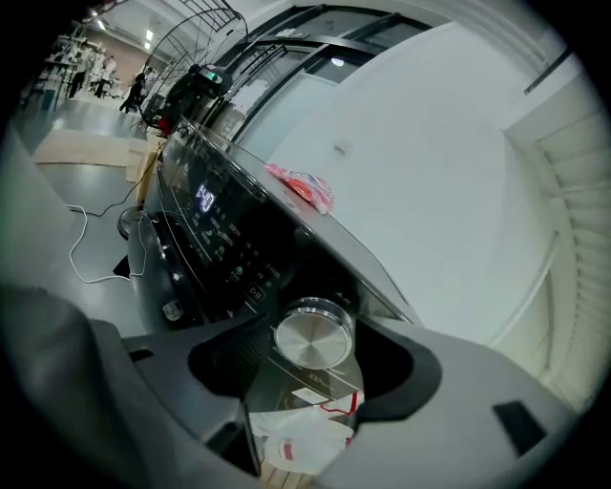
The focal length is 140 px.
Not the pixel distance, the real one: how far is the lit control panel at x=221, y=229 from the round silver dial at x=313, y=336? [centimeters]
12.2 centimeters
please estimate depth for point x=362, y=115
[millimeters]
726 millimeters
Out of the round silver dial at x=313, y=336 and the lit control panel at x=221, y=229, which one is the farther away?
the lit control panel
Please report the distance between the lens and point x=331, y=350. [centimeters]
10.0 centimeters
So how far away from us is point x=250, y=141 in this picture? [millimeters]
1373 millimeters
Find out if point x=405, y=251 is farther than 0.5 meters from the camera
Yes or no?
yes
